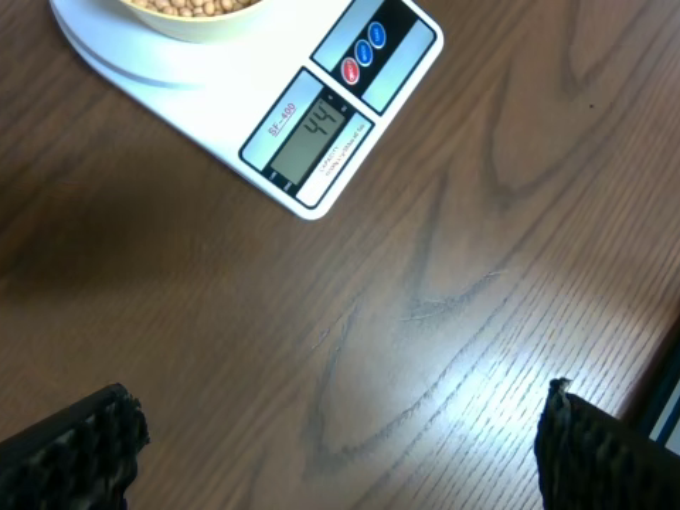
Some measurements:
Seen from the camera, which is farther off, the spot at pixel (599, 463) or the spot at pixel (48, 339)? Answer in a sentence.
My answer is the spot at pixel (48, 339).

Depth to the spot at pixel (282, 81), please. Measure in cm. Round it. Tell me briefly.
Estimated at 27 cm.

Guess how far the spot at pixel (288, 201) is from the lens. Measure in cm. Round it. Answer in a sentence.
The depth is 27 cm.

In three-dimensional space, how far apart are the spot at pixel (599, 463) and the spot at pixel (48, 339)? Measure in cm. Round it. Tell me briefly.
Roughly 29 cm.

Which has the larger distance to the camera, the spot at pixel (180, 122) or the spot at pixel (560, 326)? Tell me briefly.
The spot at pixel (560, 326).

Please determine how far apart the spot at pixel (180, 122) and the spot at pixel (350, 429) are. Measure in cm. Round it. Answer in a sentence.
It comes to 21 cm.

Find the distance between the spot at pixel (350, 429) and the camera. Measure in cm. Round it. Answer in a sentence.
I'd say 29 cm.

